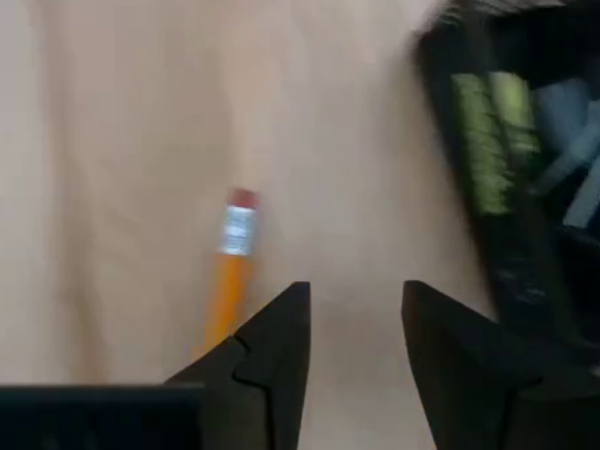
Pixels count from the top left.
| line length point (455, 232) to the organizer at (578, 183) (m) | 0.039 |
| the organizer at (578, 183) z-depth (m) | 0.125 |
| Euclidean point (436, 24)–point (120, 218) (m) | 0.117 |
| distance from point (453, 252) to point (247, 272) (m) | 0.069 |
